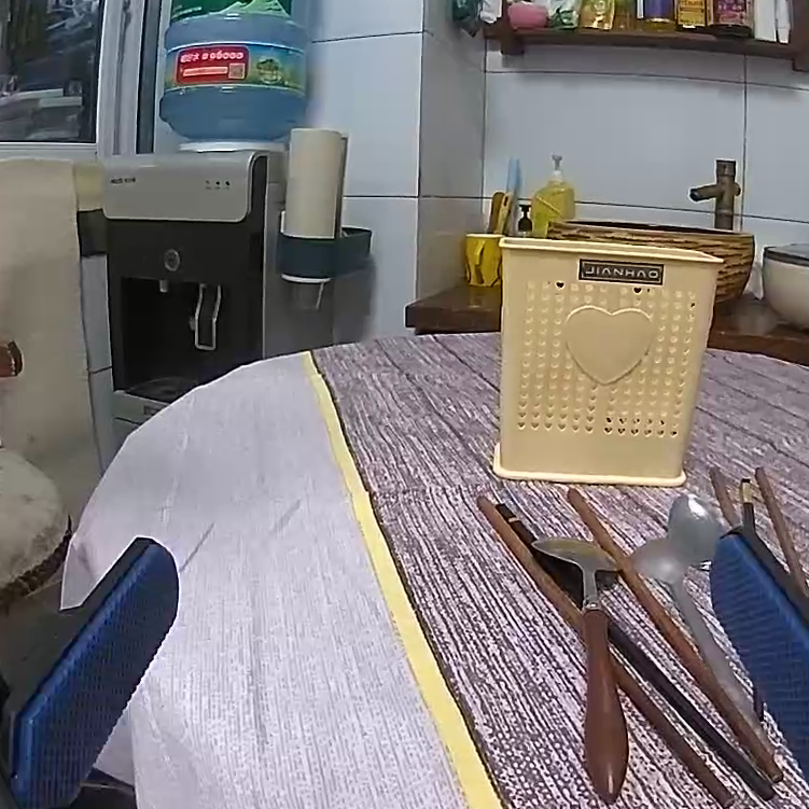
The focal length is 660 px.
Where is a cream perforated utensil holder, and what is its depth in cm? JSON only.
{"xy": [603, 328], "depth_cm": 40.3}
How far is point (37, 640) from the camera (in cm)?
7.2
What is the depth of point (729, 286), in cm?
103.8
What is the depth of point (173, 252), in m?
0.981
